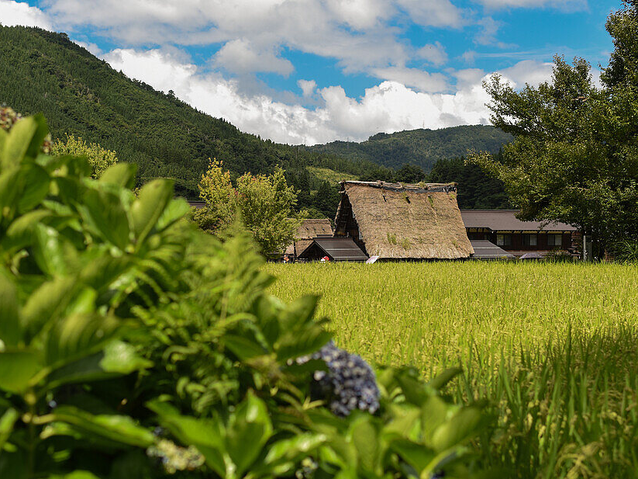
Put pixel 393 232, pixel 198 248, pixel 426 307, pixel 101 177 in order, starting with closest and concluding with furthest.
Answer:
1. pixel 198 248
2. pixel 101 177
3. pixel 426 307
4. pixel 393 232

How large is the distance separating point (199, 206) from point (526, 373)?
135 ft

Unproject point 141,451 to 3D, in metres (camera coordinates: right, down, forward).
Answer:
(-0.32, 0.38, 0.77)

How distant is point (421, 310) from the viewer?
5.18m

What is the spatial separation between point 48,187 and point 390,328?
3509mm

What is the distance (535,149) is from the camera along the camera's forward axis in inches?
859

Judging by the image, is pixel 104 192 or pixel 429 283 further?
pixel 429 283

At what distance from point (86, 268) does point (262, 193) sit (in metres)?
19.3

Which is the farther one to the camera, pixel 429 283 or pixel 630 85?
pixel 630 85

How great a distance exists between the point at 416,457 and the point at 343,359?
0.24 metres

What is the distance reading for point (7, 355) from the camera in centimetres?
56

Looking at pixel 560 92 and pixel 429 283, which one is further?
pixel 560 92

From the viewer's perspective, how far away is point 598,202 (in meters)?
15.1

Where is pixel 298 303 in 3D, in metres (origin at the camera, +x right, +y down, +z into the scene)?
(-0.04, 0.13, 0.86)

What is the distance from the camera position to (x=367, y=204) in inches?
1085

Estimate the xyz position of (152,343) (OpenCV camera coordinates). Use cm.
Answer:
(-33, 21, 86)

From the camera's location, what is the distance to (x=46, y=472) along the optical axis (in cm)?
64

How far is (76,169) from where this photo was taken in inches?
46.0

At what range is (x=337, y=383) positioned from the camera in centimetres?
94

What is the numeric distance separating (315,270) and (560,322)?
22.3 ft

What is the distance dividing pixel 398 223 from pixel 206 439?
87.3ft

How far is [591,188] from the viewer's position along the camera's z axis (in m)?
15.2

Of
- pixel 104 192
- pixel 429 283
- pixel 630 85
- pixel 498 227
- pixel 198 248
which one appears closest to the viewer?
pixel 104 192
